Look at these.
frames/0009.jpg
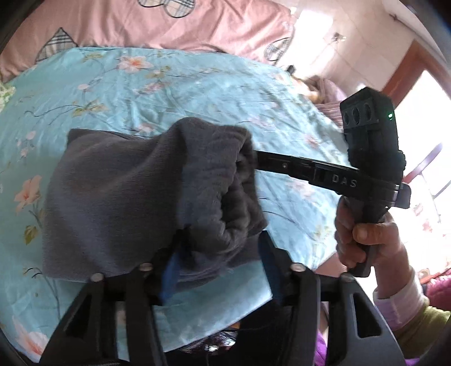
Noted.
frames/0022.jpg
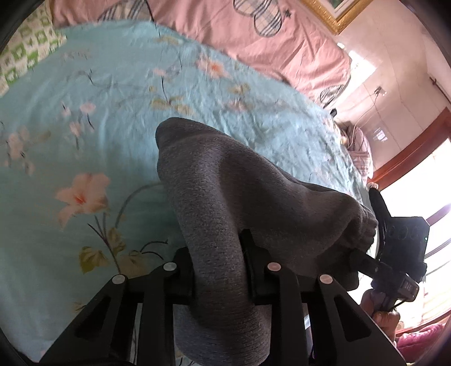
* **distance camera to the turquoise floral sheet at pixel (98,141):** 0.17 metres
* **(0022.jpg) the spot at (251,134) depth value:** 0.32 metres
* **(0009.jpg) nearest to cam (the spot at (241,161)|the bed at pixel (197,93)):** The spot at (241,161)
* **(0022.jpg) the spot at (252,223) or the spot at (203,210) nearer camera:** The spot at (203,210)
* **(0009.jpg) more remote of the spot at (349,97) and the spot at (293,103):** The spot at (293,103)
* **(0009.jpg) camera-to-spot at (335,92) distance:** 1.09 metres
